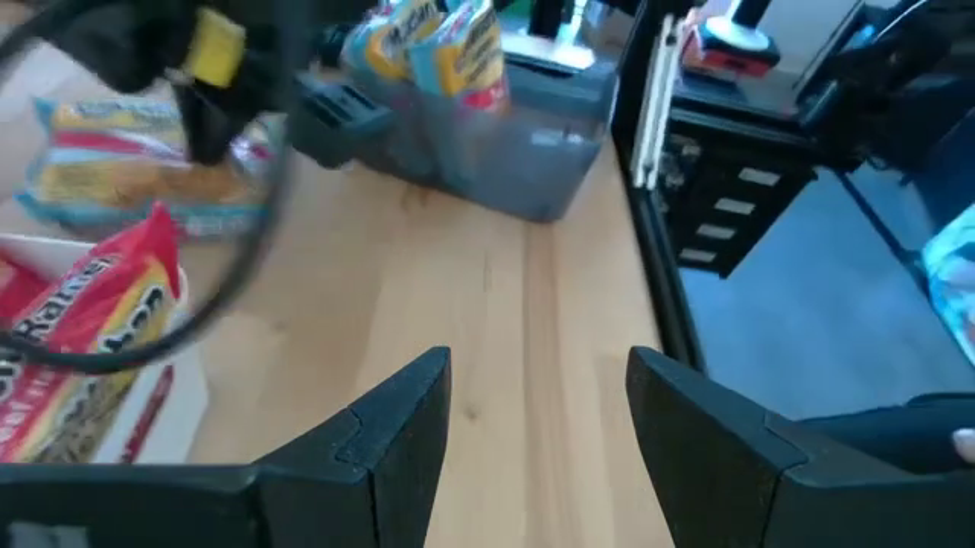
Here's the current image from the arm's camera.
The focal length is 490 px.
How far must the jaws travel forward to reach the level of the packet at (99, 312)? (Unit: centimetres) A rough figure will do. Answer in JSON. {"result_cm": 4}
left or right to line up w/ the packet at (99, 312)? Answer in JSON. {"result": "left"}
